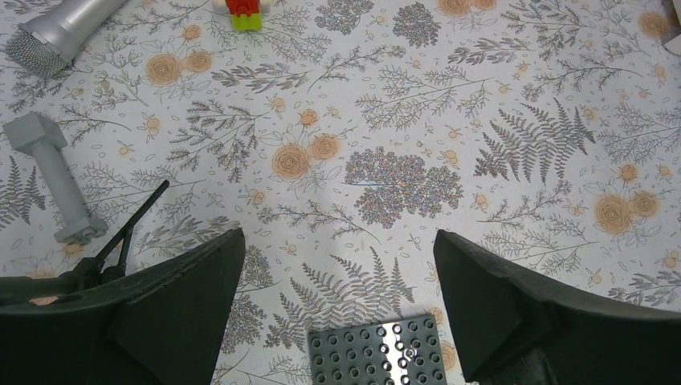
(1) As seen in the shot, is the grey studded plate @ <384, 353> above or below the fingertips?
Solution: below
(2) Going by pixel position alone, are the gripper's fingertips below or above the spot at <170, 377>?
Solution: above
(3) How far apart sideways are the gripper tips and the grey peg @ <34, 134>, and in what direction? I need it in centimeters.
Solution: 29.9 cm left
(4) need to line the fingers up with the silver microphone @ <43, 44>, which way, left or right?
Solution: left
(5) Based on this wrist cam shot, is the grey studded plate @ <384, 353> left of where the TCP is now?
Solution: no
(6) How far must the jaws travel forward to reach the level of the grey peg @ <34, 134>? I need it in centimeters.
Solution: 17.9 cm
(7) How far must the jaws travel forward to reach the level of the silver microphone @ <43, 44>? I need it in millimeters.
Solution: 256 mm
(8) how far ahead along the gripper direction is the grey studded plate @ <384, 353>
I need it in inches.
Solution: 0.6 in
